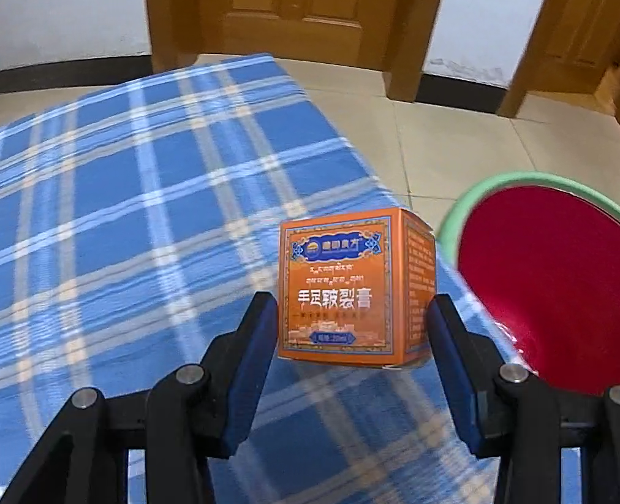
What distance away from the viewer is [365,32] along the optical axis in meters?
1.24

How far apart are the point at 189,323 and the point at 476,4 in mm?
1239

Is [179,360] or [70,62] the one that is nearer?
[179,360]

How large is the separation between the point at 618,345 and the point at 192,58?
155.7 centimetres

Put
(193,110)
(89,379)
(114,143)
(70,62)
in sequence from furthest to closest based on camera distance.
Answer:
(70,62) → (193,110) → (114,143) → (89,379)

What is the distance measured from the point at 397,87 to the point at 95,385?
1.31 m

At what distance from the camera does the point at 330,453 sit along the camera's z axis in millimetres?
154

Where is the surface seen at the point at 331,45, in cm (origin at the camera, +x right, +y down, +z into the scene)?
(6.6, -79.5, 130.5)

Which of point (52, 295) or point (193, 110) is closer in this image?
point (52, 295)

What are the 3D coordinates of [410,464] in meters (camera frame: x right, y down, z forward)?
(0.043, 0.100, 0.151)

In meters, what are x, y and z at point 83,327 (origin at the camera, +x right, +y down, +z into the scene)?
(-0.126, 0.045, 0.178)

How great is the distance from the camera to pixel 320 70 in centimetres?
134.3

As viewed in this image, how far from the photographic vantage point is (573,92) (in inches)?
57.71

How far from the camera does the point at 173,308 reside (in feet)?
0.63

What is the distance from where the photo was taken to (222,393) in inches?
2.99

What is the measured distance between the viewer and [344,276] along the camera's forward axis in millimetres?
110

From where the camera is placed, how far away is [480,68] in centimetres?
112.3

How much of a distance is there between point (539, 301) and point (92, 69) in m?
1.58

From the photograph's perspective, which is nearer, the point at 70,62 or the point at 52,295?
the point at 52,295

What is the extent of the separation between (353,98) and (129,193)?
1164mm

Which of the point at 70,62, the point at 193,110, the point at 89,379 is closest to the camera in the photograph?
the point at 89,379

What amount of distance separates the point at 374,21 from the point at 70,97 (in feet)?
4.10

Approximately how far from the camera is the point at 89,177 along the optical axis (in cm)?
24.0
